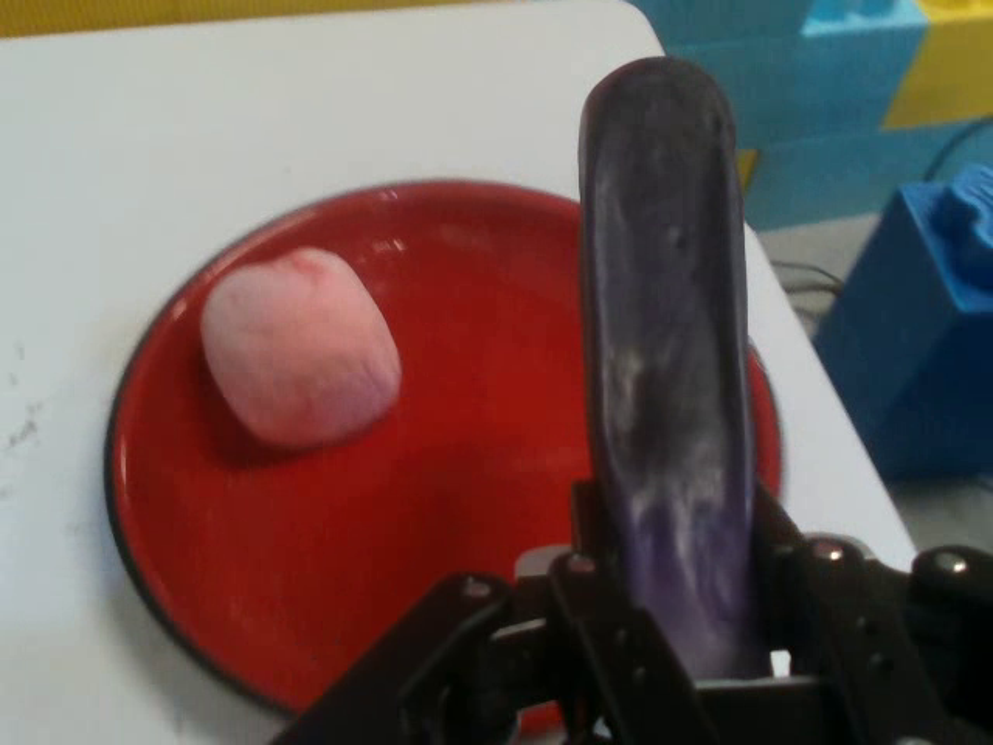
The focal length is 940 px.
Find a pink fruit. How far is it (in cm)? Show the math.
Location: (300, 349)
Opposite edges: (260, 264), (340, 439)
Span in the image = sqrt((340 - 260)^2 + (439 - 264)^2) = 192 px
Physical span: about 7.4 cm
Depth = focal length * physical span / span in the image = 940 * 7.4 / 192 = 36.2 cm
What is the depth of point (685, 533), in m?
0.17
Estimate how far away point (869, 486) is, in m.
0.38
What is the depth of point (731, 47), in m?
0.97
